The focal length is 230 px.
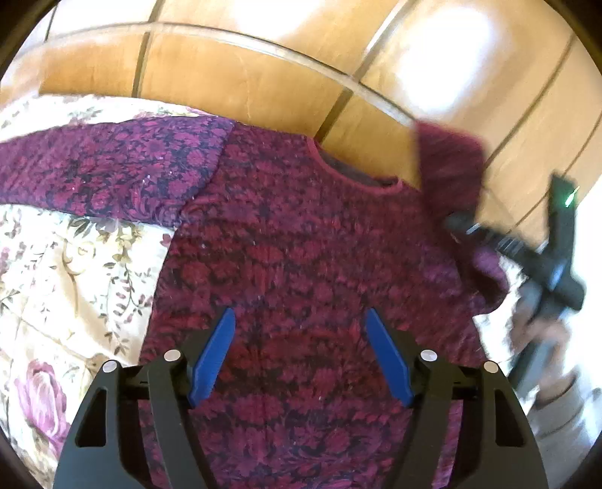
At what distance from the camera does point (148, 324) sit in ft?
0.358

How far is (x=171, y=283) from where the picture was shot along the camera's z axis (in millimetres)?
128

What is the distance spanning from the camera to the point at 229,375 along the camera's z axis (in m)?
0.109

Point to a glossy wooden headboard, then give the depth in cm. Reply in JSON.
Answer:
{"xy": [245, 75], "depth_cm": 30.4}

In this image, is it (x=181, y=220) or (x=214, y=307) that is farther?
(x=181, y=220)

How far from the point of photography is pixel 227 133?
228 millimetres

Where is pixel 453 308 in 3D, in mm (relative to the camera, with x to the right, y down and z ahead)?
(180, 67, 223)

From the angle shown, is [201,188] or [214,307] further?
[201,188]

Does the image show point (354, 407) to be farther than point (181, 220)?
No

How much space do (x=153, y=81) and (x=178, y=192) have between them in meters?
0.340

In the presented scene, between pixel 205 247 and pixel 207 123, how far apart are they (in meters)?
0.159

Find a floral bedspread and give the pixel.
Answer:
(72, 271)

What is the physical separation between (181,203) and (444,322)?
0.887 feet

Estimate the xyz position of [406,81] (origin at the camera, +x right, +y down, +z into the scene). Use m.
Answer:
(0.193, -0.310, 0.307)

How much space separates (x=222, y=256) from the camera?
0.491 ft

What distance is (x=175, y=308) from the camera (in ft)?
0.395

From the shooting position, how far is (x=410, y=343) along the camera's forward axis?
80 millimetres

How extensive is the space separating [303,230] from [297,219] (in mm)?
12

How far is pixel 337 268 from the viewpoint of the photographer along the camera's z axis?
0.604 ft
